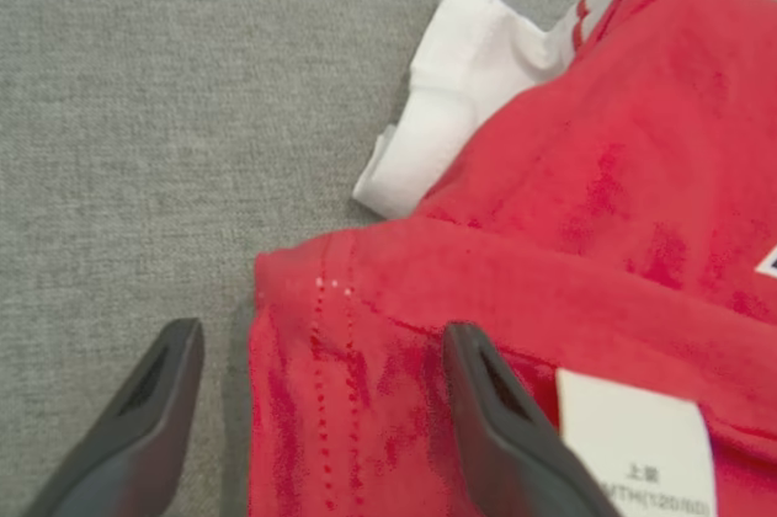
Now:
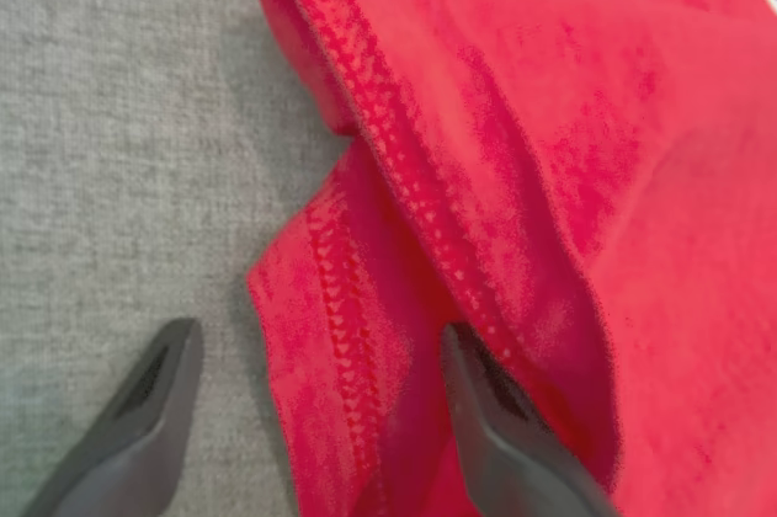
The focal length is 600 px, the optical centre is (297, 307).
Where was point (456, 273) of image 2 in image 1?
moved
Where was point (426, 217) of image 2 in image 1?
moved
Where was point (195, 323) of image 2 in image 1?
moved
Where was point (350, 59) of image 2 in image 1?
moved
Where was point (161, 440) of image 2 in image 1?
on the gripper
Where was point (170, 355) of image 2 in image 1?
on the gripper
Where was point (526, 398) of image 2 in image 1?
on the gripper
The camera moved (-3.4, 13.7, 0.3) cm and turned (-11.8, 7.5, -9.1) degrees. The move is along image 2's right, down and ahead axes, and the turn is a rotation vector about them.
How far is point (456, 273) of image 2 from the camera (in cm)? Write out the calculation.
Match in image 1: it moved, so can't triangulate
Depth by eye ≈ 8.6 cm
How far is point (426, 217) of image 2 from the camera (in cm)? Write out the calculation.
Match in image 1: it moved, so can't triangulate
Depth by eye ≈ 8.4 cm
